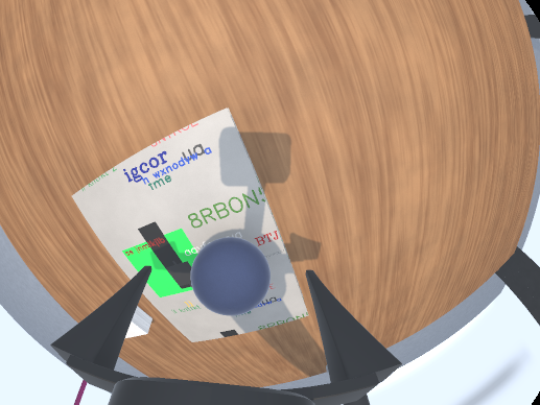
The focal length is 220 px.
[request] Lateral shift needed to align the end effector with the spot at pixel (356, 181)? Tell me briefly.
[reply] 12.3cm right, more or less.
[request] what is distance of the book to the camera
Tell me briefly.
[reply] 18.0cm from the camera.
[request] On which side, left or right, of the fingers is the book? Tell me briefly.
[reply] left
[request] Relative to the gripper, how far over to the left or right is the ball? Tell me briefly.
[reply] About 0.2cm right.
